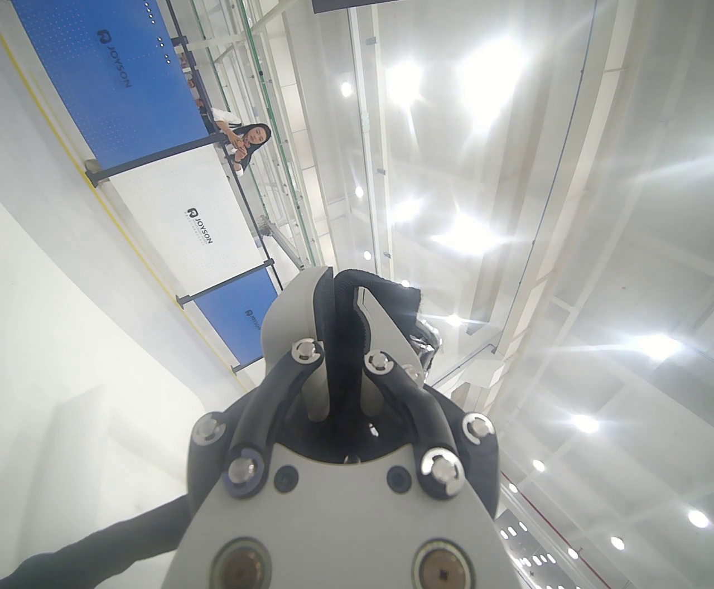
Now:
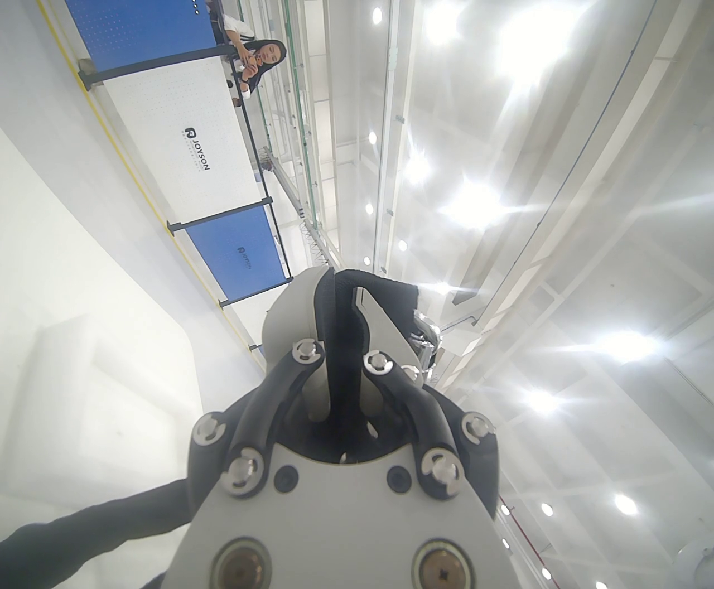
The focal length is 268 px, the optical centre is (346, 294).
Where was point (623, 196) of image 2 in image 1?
[609, 200]
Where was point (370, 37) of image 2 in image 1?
[343, 107]
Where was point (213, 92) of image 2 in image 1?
[210, 175]
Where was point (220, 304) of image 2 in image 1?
[232, 370]
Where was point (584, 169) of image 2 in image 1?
[564, 183]
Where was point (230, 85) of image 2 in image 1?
[224, 166]
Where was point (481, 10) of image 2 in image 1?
[436, 66]
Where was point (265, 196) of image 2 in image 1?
[267, 259]
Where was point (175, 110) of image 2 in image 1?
[177, 194]
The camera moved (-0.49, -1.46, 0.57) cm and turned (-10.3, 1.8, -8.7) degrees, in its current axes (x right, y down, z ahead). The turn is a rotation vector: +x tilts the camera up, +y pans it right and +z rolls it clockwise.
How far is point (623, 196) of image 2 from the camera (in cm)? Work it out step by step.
In image 1: (609, 200)
Lens distortion: too large to triangulate
Depth by eye ≈ 283.4 cm
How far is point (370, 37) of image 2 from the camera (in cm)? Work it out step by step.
In image 1: (343, 107)
Lens distortion: too large to triangulate
Depth by eye ≈ 471.6 cm
